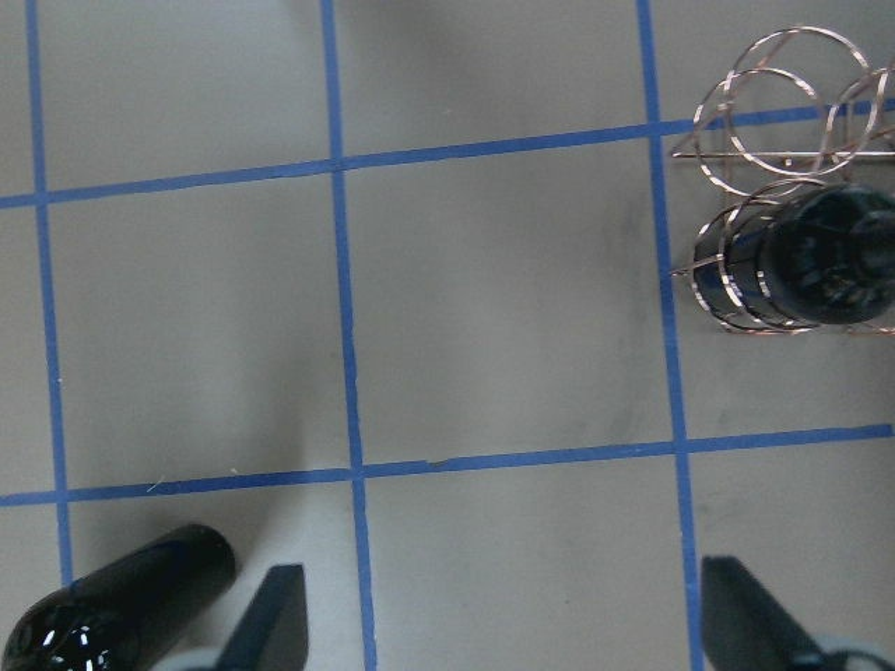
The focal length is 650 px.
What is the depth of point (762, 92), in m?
0.477
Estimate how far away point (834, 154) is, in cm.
46.8
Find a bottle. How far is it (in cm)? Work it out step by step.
Pixel: (818, 250)
Edge pixels: (812, 192), (812, 320)
Apparent size = 320 - 192 = 128 px
True size: about 6.4 cm
Depth = focal length * true size / apparent size = 650 * 6.4 / 128 = 32.5 cm
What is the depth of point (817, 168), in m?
0.471
